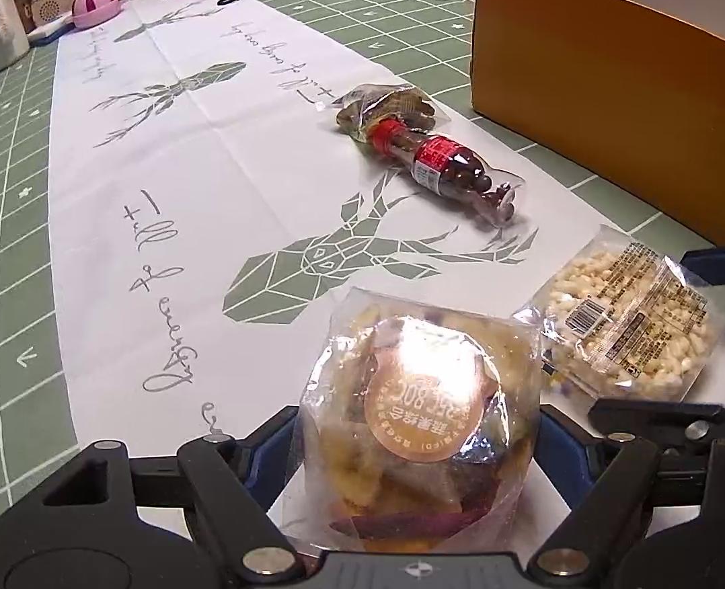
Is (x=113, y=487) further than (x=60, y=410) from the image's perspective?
No

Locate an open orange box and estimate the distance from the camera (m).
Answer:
(686,75), 0.198 m

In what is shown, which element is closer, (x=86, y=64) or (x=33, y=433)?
(x=33, y=433)

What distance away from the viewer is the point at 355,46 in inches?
17.09

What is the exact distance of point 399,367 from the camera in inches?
4.91

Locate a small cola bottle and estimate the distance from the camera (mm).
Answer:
(450,172), 256 mm

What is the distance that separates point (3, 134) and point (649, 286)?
60.2 centimetres

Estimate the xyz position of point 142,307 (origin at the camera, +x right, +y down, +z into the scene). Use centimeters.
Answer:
(-11.5, 0.7, 24.4)

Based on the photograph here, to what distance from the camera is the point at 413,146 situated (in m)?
0.275

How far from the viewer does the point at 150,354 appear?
8.82 inches

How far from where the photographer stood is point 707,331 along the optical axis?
6.97 inches

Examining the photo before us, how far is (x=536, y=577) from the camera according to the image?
52mm

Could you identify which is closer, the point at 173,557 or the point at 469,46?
the point at 173,557

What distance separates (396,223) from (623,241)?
0.117 meters

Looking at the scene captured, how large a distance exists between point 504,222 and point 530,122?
0.304 feet

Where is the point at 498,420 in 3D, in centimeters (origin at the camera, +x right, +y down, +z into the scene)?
(3.3, 3.1, 11.7)

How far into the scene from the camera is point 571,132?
0.281 metres

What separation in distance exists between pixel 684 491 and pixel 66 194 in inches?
15.44

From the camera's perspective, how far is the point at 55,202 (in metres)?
0.321
